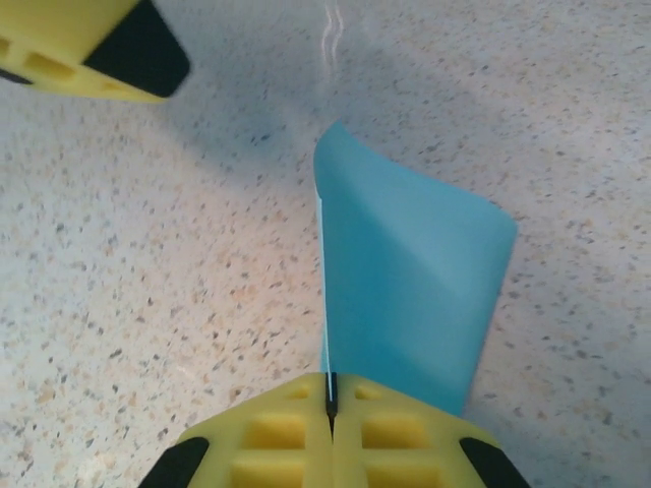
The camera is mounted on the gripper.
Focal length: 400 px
(1) Of pixel (97, 250) and pixel (306, 345), which is a longer way from the camera?
1) pixel (97, 250)
2) pixel (306, 345)
Solution: 1)
(2) quick q: pixel (87, 148) farther from cam than the folded light-blue paper sheet @ (406, 275)?
1) Yes
2) No
Solution: 1)
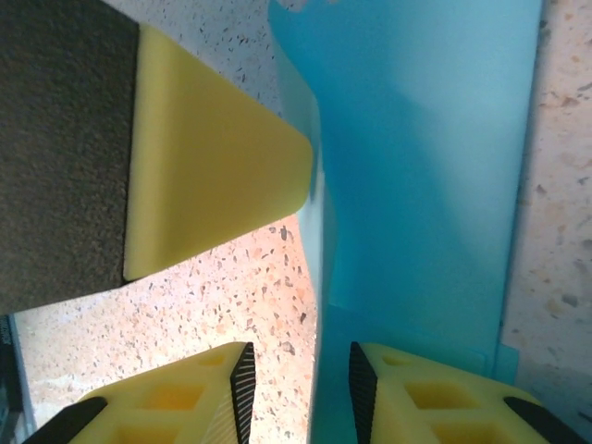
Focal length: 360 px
(3) Of pixel (212, 232) and the paper @ (425, 157), which is a longer way from the camera?
1) pixel (212, 232)
2) the paper @ (425, 157)
Solution: 2)
(4) quick q: pixel (537, 228) farther from cam than pixel (267, 380)?
1) Yes
2) No
Solution: 2)
